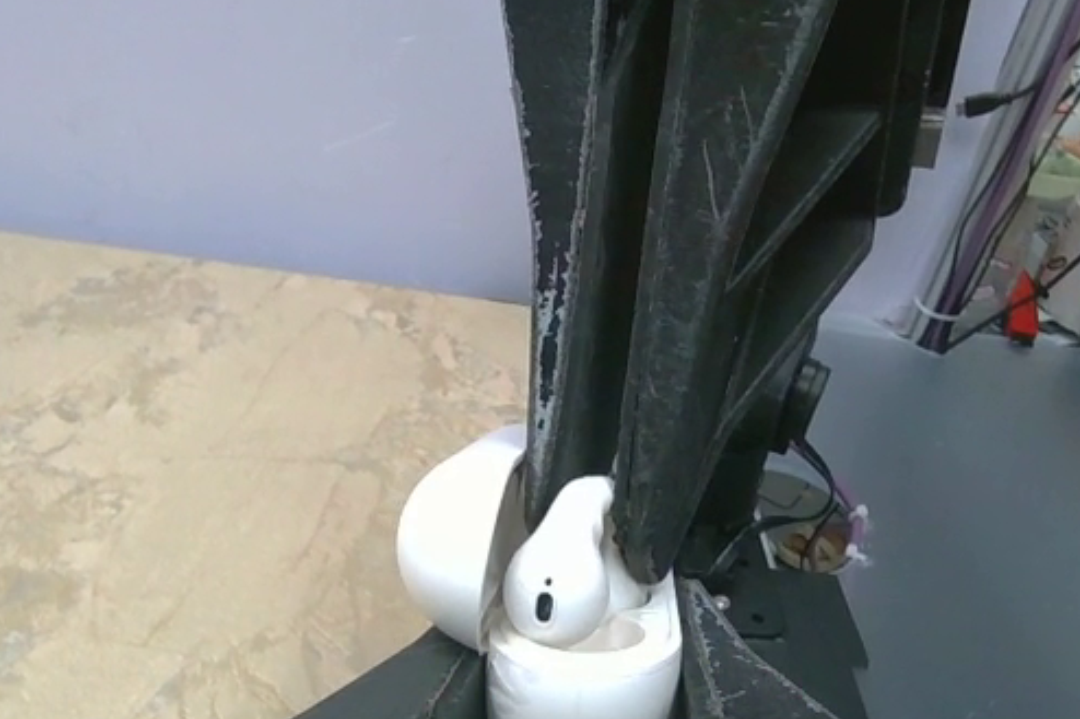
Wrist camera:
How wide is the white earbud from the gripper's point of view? 1cm
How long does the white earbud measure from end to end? 2cm
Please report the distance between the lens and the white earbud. 10cm
